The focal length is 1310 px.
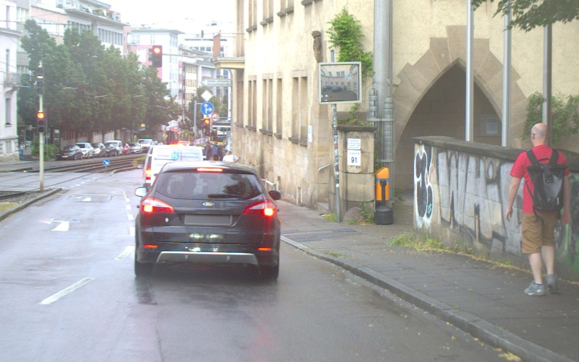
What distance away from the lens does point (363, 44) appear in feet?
101

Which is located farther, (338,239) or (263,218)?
(338,239)

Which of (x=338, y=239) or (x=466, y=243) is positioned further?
(x=338, y=239)

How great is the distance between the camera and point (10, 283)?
16.0 metres

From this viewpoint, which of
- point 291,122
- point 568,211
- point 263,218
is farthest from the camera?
point 291,122

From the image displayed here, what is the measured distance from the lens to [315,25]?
36.0 metres

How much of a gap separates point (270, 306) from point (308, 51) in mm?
23442

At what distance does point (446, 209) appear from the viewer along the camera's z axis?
69.6 feet

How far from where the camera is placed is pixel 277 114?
152 ft

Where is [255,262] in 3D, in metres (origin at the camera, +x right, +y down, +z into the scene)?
(-0.39, 0.94, 15.30)

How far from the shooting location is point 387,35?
3010cm

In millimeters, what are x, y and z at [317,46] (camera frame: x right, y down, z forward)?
(768, -3656, 35929)

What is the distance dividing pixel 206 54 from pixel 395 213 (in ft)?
103

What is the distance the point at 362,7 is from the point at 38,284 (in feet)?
53.6

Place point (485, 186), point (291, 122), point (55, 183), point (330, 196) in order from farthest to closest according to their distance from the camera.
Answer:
point (55, 183), point (291, 122), point (330, 196), point (485, 186)

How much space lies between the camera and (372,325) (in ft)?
43.1

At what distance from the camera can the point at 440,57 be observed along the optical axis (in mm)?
31155

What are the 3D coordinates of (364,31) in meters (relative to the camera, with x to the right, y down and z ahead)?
(1.74, -3.46, 30.56)

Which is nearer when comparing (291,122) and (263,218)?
(263,218)

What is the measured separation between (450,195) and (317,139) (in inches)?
633

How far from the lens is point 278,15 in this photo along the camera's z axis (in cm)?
4624

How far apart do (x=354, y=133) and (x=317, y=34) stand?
721 centimetres

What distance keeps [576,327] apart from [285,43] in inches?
1249
